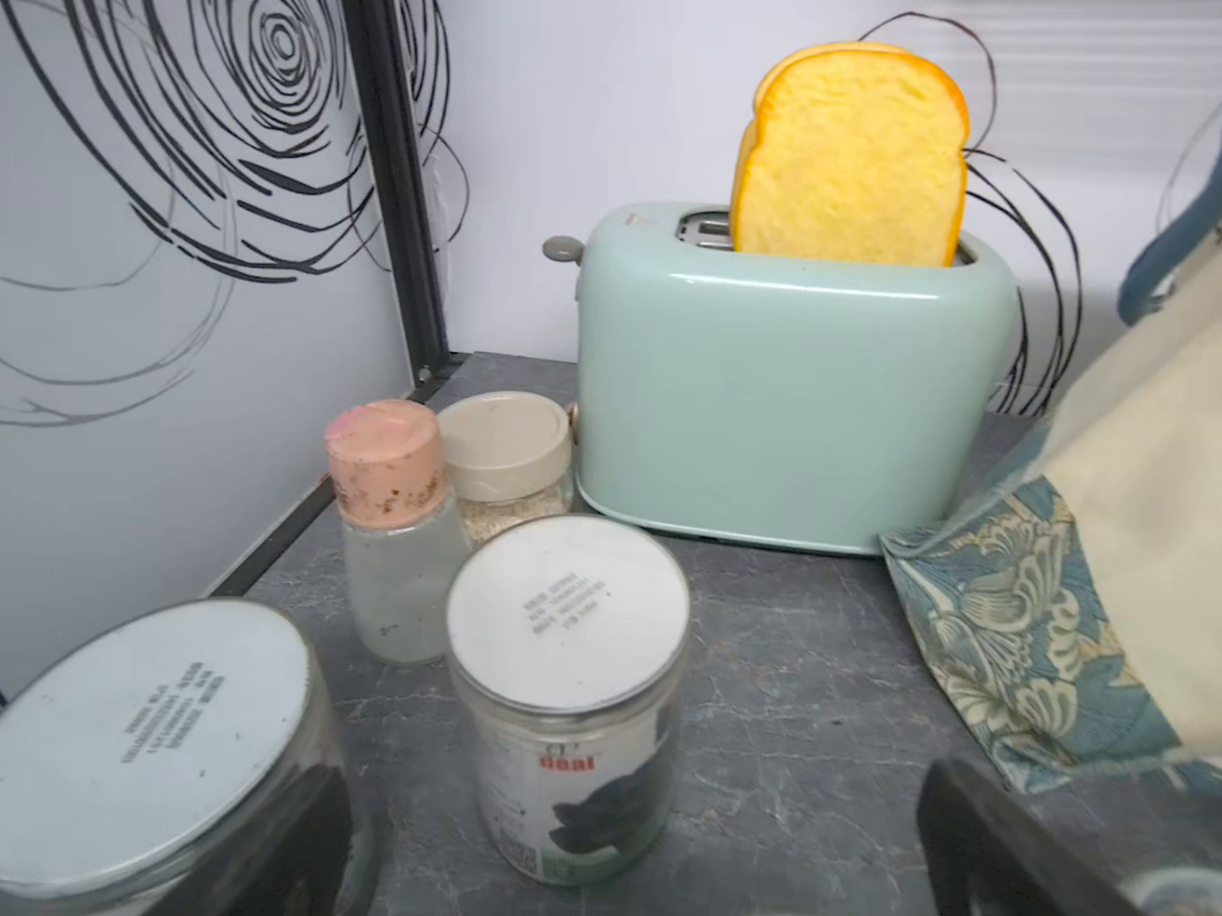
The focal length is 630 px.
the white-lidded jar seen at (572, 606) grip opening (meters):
0.069
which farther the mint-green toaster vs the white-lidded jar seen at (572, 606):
mint-green toaster
